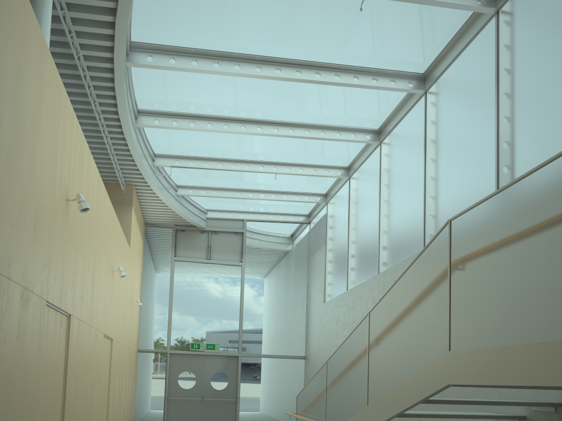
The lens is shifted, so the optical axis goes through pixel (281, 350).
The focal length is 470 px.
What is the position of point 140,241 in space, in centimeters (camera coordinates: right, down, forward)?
(-359, -277, 1188)

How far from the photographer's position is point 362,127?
28.8 feet

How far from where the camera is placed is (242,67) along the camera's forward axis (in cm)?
669

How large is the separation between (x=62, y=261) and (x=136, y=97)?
14.4 feet

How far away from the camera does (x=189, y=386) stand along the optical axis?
42.6ft

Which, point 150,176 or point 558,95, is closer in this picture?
point 558,95

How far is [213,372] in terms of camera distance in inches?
517

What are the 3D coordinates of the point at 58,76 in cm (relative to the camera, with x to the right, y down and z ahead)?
(-201, -247, 421)

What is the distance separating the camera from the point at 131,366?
36.8 feet

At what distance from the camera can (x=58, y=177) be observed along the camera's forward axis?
4360 mm

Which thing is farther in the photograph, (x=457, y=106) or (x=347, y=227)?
(x=347, y=227)

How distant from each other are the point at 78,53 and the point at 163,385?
8.48 meters

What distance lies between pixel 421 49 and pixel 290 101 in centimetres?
222

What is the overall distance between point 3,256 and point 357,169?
8515 millimetres

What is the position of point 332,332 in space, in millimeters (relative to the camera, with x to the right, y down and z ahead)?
(1246, -420, 11204)

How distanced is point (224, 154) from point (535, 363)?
872 centimetres

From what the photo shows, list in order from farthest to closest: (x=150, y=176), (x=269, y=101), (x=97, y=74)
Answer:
(x=150, y=176), (x=269, y=101), (x=97, y=74)

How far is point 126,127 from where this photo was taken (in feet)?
24.6

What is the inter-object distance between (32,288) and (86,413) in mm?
2798

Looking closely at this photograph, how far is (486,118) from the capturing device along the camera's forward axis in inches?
226

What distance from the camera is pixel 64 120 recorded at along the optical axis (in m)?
4.47

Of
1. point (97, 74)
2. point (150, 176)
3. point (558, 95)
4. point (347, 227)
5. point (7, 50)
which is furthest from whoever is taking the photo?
point (347, 227)
